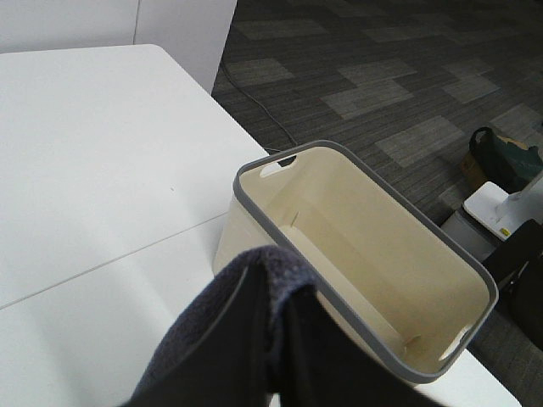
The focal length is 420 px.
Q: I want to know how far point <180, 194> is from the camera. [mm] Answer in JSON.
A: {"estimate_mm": 814}
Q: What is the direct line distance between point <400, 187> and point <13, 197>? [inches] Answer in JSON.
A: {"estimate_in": 82.3}
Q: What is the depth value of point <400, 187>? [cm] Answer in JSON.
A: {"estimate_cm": 242.3}
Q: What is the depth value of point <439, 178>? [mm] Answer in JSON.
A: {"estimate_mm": 2638}
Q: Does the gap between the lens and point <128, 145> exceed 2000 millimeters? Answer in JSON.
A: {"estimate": false}
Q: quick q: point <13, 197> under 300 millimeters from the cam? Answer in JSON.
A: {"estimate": false}
